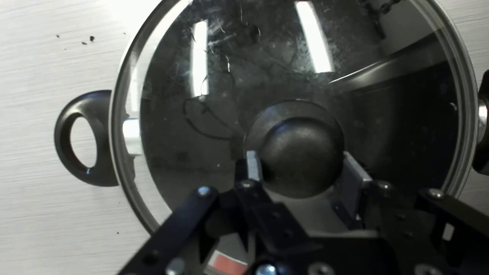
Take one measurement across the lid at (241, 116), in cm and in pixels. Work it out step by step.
Real size ≈ 26.1 cm
Edges: (111, 116), (475, 116)
Apparent size = 475 - 111 = 364 px
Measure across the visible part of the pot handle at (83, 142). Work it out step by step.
Real size ≈ 7.2 cm
Edges: (80, 96), (87, 183)
Apparent size = √((87 - 80)² + (183 - 96)²) = 87 px
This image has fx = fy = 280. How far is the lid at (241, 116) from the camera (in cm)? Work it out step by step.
Depth = focal length · real size / apparent size = 280 · 26.1 / 364 = 20.1 cm
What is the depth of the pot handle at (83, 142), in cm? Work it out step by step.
Depth = focal length · real size / apparent size = 280 · 7.2 / 87 = 23.2 cm
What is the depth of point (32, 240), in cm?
38.9
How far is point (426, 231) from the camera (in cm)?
9.2
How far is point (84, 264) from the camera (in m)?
0.390
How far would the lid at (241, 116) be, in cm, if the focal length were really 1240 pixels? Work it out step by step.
Depth = focal length · real size / apparent size = 1240 · 26.1 / 364 = 88.9 cm
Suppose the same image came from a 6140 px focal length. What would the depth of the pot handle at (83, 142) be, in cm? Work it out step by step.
Depth = focal length · real size / apparent size = 6140 · 7.2 / 87 = 508.1 cm
